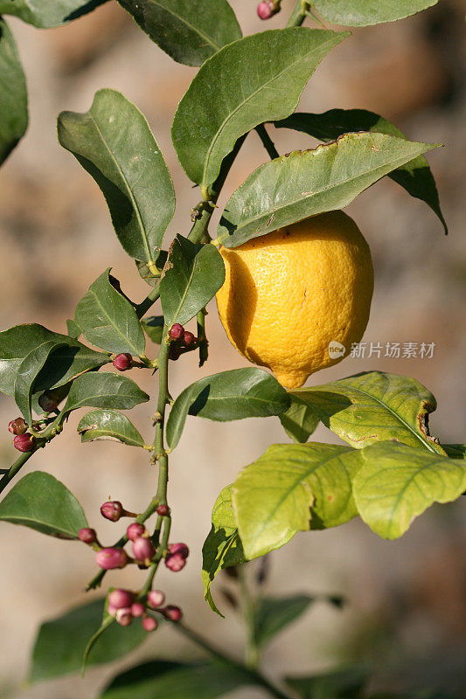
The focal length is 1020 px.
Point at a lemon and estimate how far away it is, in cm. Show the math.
Position in the image: (297, 295)
Edges: (250, 360), (353, 222)
Span in the image = sqrt((353 - 250)^2 + (360 - 222)^2) = 172 px
Physical span ≈ 7.2 cm
Distance = focal length * physical span / span in the image = 1020 * 7.2 / 172 = 42.7 cm
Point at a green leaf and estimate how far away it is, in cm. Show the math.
Position in the image: (311, 183)
Edges: (219, 224), (434, 145)
Span in the image = sqrt((434 - 219)^2 + (224 - 145)^2) = 229 px
Physical span ≈ 8.9 cm
Distance = focal length * physical span / span in the image = 1020 * 8.9 / 229 = 39.6 cm
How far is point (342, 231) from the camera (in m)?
0.428
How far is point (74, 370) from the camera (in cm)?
41.1
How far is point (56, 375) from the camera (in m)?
0.412
